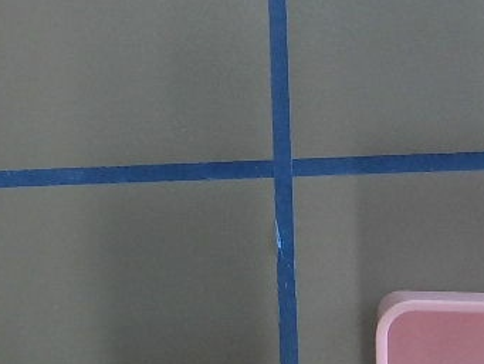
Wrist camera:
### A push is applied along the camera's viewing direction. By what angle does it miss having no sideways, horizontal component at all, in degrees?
7

